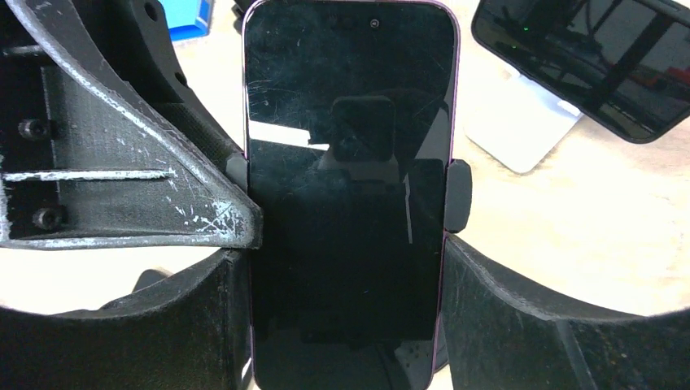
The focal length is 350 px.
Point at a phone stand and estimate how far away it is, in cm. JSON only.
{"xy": [518, 134], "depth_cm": 29.3}
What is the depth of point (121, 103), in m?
0.109
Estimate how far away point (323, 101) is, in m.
0.114
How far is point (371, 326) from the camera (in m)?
0.125
